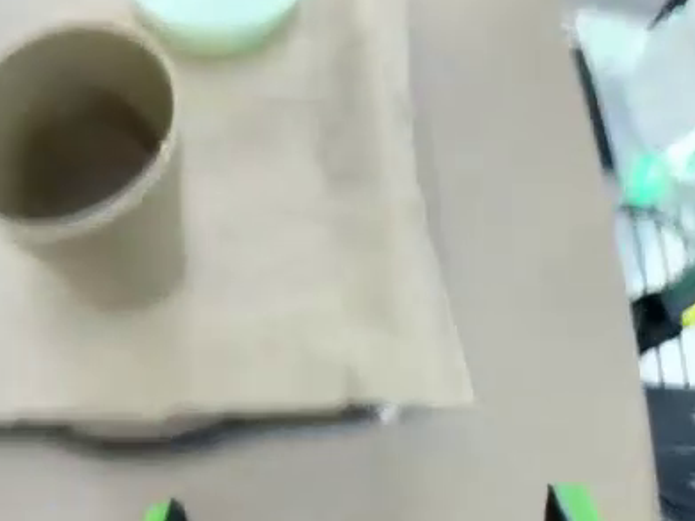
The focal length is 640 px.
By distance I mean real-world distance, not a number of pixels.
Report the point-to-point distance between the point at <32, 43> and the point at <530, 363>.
32.1 cm
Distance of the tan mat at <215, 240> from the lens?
37.3 cm
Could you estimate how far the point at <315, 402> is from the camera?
34.0 cm
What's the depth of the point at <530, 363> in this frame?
38.2 cm
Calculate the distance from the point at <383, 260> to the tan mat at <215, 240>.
9.8 cm
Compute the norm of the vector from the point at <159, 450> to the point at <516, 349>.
22.0 cm
